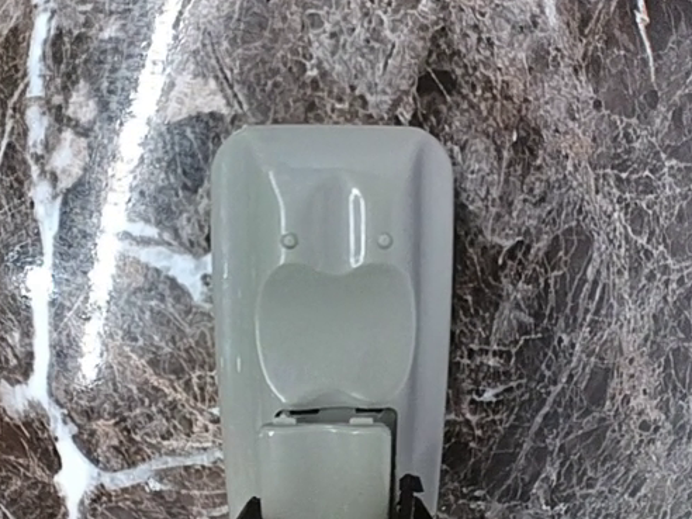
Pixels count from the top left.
depth from camera for pixel (76, 364)
Use centimeters.
10.6 centimetres
Measure how far pixel (460, 362) and pixel (249, 474) are from each other. Use centimeters.
5.7 centimetres
Determine whether pixel (460, 362) or pixel (249, 474) is closer to the camera.
pixel (249, 474)
